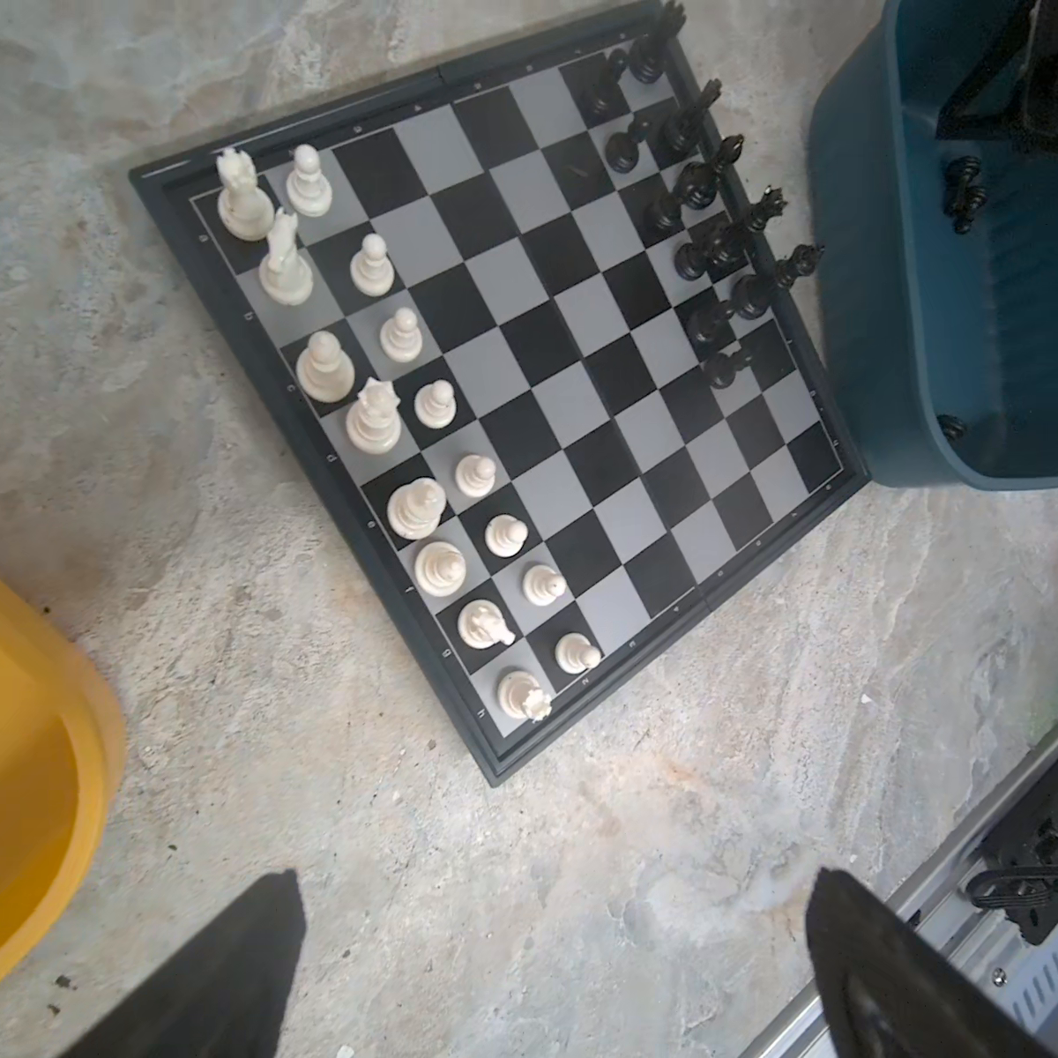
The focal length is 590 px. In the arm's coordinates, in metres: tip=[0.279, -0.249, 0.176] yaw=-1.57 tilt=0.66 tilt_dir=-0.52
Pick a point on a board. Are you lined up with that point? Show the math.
Board: pixel (664, 479)
Going straight down, the gripper lands at: (403, 732)
Error right in the image ≈ 0.114 m
Error up in the image ≈ 0.105 m
Image right, in the arm's axes = (cos(yaw), sin(yaw)) = (cos(-1.57), sin(-1.57)) = (0.001, -1.000)
Image up, in the arm's axes = (-sin(yaw), cos(yaw)) = (1.000, 0.001)
Move = error right × image right + error up × image up = 0.114 × (0.001, -1.000) + 0.105 × (1.000, 0.001) = (0.105, -0.114) m
Goal = tip + move = (0.279, -0.249) + (0.105, -0.114) = (0.384, -0.363) m
Length of the move = √(0.105² + (-0.114)²) = 0.155 m
Lined up (within 0.02 m)? 0.155 ≥ 0.02, so no
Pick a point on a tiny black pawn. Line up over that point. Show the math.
Tiny black pawn: pixel (651, 46)
Going straight down, the gripper lands at: (403, 732)
Error right in the image ≈ 0.100 m
Error up in the image ≈ 0.290 m
Image right, in the arm's axes = (cos(yaw), sin(yaw)) = (cos(-1.57), sin(-1.57)) = (0.001, -1.000)
Image up, in the arm's axes = (-sin(yaw), cos(yaw)) = (1.000, 0.001)
Move = error right × image right + error up × image up = 0.100 × (0.001, -1.000) + 0.290 × (1.000, 0.001) = (0.290, -0.100) m
Goal = tip + move = (0.279, -0.249) + (0.290, -0.100) = (0.569, -0.349) m
Length of the move = √(0.290² + (-0.100)²) = 0.307 m
Lined up before moving (within 0.02 m)? 0.307 ≥ 0.02, so no
